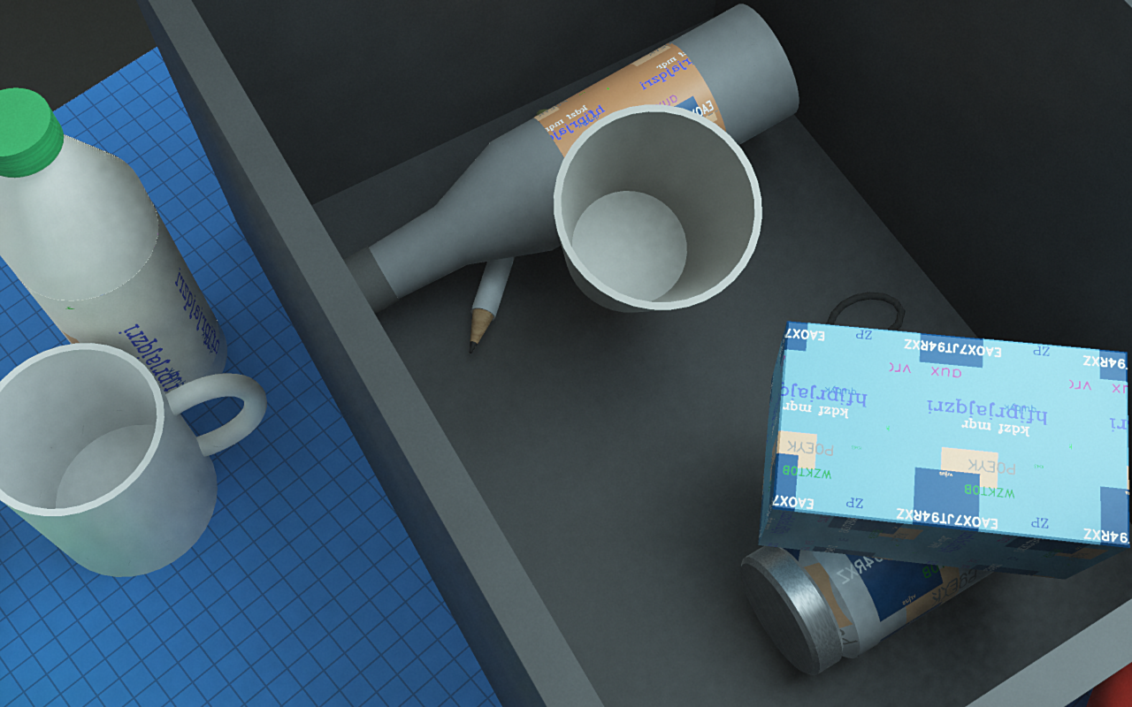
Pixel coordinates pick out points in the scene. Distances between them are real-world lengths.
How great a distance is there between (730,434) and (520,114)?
0.700 ft

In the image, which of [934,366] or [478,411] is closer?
[934,366]

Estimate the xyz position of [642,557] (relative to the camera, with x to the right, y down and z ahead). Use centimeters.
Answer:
(3.5, 9.2, 56.1)

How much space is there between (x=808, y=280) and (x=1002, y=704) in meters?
0.33

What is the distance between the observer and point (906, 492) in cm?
43.3

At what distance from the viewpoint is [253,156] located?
396 millimetres

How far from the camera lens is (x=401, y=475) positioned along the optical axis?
16.16 inches

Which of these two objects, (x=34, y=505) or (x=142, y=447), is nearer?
(x=34, y=505)

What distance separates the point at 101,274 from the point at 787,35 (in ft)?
1.17

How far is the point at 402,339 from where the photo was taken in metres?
0.61

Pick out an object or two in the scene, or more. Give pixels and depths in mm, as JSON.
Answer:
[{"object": "cup", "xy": [655, 209], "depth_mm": 578}, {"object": "mug", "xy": [98, 441], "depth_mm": 586}]

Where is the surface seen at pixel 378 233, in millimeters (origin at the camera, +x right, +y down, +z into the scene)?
(-97, -62, 638)

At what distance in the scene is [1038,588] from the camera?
0.55 metres

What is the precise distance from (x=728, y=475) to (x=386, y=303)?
0.18m

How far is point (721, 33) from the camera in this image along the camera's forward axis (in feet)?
1.92

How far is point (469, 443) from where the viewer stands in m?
0.59

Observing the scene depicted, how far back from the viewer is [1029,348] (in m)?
0.45
